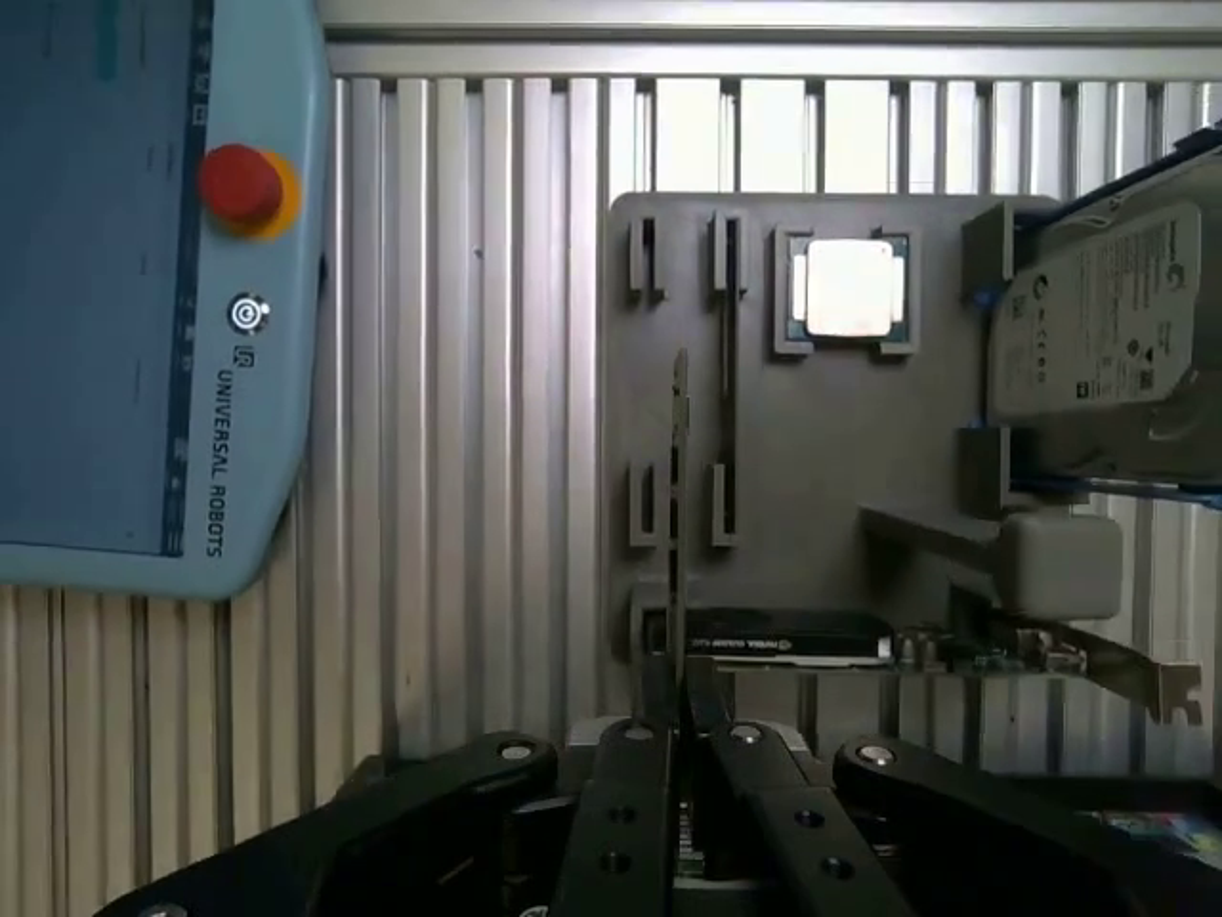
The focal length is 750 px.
| estimated width of the square silver processor | 0.05 m. |
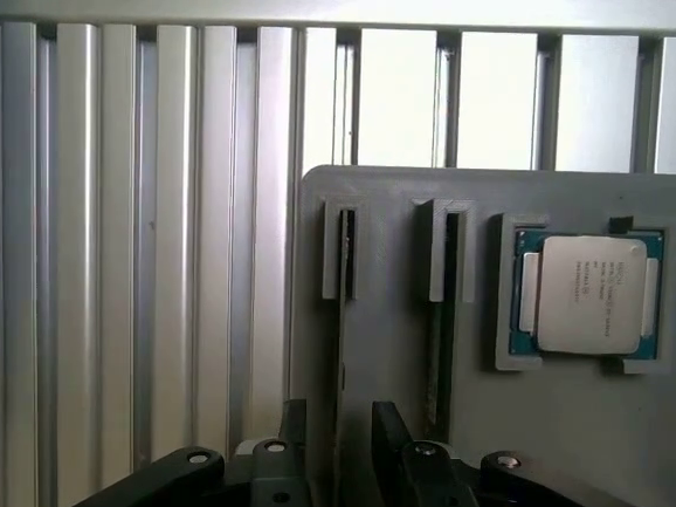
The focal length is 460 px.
| estimated width of the processor chip | 0.04 m. |
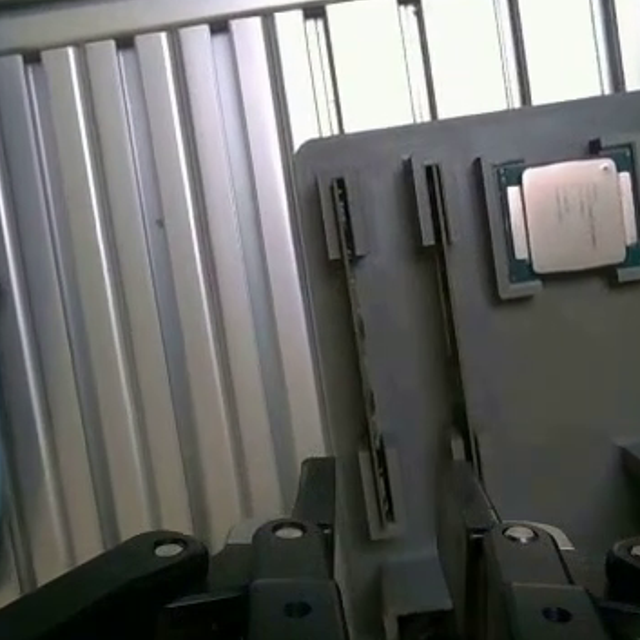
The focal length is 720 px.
| estimated width of the square silver processor chip | 0.04 m. |
